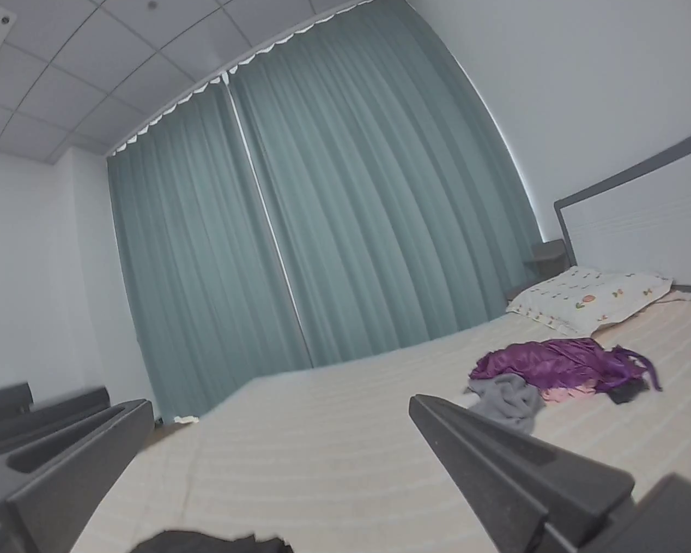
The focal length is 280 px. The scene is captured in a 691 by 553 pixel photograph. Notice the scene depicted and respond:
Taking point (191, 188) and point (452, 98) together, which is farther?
point (191, 188)

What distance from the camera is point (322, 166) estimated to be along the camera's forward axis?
1.861 m

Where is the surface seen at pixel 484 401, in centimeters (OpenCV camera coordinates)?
(31.0, 26.4, 58.1)

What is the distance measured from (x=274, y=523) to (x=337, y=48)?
2.620m

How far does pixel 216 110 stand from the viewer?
198.2 centimetres

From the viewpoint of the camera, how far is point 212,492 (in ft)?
1.813

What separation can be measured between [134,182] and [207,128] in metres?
0.955

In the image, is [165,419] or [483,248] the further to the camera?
[165,419]

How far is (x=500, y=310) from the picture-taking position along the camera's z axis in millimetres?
1742

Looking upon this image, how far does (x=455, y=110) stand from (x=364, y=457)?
200.2 cm

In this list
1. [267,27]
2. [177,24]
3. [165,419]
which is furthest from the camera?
[165,419]

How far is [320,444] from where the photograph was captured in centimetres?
74.0

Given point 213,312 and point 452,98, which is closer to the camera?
point 452,98

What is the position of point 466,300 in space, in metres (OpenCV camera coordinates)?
(0.759, 0.148, 1.763)

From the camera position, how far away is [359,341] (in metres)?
1.851

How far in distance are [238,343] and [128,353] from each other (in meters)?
1.132

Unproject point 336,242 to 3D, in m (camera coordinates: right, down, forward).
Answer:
(-0.055, -0.221, 1.861)

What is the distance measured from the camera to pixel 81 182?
1.842m

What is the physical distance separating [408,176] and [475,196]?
1.452 ft

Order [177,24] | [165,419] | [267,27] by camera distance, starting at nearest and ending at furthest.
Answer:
1. [177,24]
2. [267,27]
3. [165,419]

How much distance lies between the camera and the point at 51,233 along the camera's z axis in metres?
1.728

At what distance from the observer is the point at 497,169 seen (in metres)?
1.718

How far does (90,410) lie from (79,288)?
1048mm
